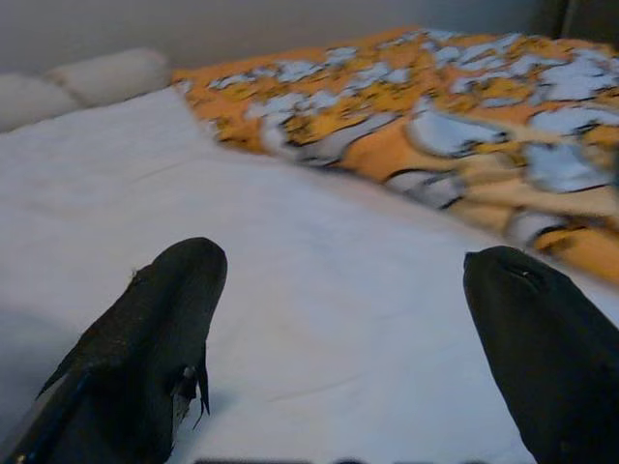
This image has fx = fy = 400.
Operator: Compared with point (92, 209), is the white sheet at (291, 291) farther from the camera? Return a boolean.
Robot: False
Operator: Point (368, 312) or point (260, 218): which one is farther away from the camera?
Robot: Point (260, 218).
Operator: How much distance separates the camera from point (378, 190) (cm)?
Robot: About 49.9cm.
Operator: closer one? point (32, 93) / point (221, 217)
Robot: Point (221, 217).
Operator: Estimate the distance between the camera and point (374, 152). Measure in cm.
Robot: About 47.6cm.
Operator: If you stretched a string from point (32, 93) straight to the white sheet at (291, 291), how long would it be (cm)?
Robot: About 94.0cm.
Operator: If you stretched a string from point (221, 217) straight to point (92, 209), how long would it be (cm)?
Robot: About 20.4cm.
